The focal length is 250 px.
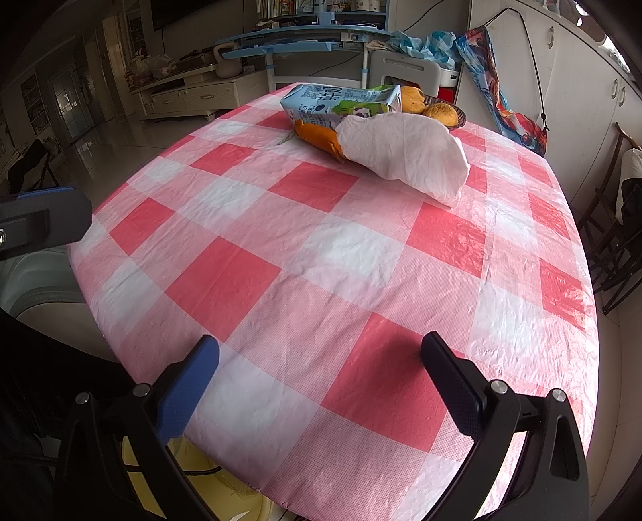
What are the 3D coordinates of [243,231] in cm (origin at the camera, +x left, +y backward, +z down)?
(5.3, -16.0, -2.6)

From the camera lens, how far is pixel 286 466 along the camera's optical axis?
8.0 cm

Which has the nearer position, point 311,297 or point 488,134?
point 311,297

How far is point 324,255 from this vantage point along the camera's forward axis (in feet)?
0.48

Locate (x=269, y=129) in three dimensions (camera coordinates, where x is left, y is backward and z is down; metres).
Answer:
(0.063, -0.259, -0.169)

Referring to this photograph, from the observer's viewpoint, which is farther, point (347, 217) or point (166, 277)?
point (347, 217)

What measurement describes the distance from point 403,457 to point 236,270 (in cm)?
13.4

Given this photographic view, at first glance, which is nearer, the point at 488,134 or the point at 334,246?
the point at 334,246

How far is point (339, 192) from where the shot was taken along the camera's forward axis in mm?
183

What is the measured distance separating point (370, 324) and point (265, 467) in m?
0.09

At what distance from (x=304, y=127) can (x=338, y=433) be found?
24.3cm

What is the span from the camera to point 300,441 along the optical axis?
88 millimetres

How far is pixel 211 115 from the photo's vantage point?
1330mm

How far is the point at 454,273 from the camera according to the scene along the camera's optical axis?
0.14m

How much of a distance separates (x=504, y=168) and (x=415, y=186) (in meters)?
0.19

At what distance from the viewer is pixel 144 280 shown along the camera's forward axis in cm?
13.5

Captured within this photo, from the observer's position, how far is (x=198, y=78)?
112.7 cm

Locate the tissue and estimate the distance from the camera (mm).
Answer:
(405, 154), 140 mm
